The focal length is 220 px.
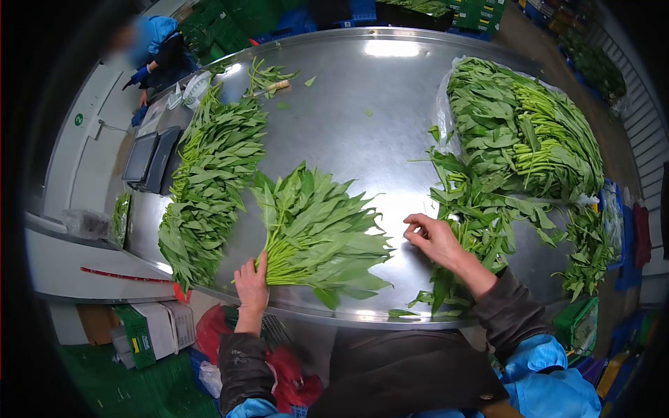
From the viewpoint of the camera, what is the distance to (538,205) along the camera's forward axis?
18.78 inches

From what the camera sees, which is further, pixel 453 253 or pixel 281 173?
pixel 281 173

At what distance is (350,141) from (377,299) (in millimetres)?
434

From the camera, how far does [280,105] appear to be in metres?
0.66

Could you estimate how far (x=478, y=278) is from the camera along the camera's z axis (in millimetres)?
311

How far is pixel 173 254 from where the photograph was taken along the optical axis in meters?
0.49

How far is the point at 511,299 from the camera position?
0.26 m

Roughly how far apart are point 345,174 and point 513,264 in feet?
1.81

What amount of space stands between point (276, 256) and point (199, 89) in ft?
3.18

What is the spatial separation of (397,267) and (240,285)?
1.264 ft

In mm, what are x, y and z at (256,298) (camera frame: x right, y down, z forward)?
(-222, 201, 431)

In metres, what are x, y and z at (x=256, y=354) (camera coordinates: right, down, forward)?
(-0.187, 0.279, 0.317)

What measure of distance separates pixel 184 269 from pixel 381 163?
0.69 metres

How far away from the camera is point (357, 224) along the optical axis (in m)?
0.51

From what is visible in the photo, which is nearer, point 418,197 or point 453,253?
point 453,253

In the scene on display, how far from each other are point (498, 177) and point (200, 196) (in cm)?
81.9

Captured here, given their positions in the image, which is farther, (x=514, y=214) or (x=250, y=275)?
(x=514, y=214)

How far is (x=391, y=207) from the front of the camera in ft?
1.75

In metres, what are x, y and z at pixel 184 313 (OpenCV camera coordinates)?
(-1.366, 0.837, 1.194)

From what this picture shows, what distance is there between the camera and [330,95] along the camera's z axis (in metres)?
0.65

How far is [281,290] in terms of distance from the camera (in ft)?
1.70
